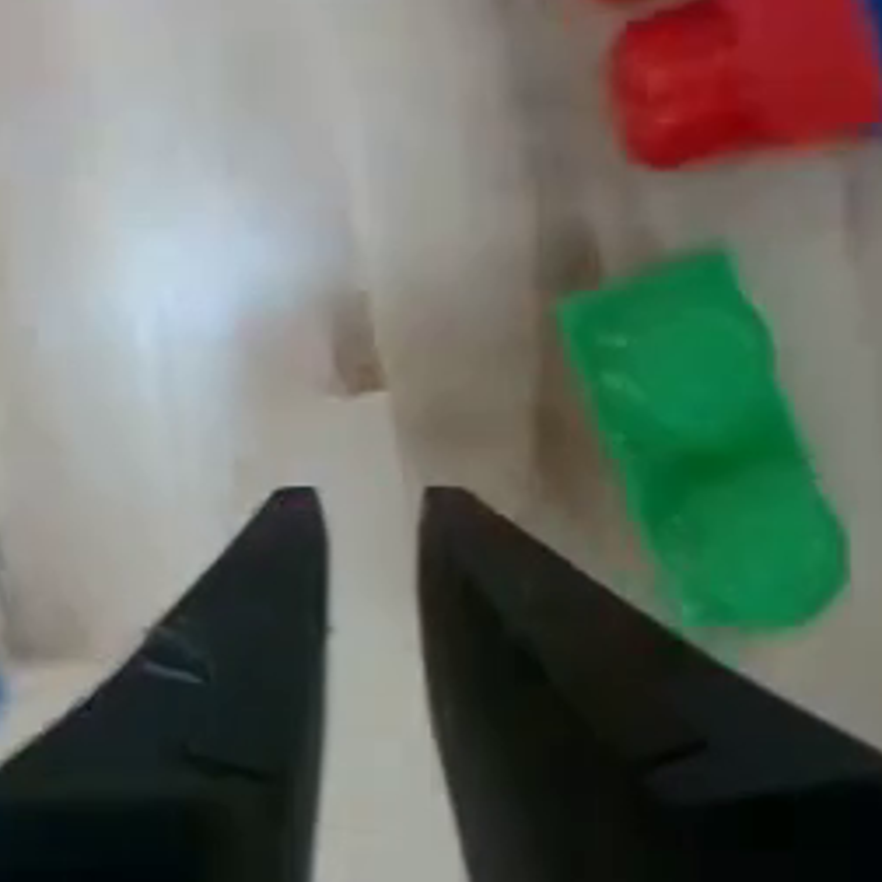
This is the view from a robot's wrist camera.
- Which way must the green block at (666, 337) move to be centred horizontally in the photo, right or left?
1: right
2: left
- 2: left
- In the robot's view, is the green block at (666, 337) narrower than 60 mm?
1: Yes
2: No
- 1: Yes
